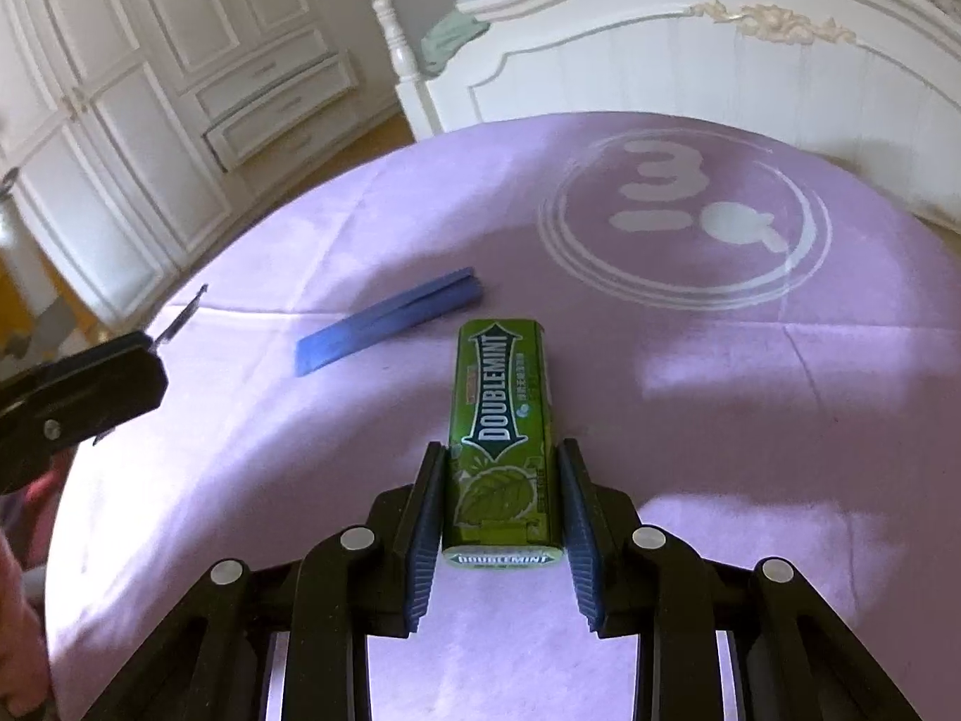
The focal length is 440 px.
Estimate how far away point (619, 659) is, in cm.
9.1
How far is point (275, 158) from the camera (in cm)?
179.6
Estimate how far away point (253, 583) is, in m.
0.07
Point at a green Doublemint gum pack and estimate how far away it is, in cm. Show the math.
Location: (502, 434)
Edge pixels: (447, 443), (555, 443)
Size in the image = 555 - 447 = 108 px
Real size ≈ 2.9 cm
Depth = focal length * real size / size in the image = 440 * 2.9 / 108 = 11.8 cm
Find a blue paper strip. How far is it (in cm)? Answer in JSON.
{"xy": [388, 322], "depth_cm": 18.6}
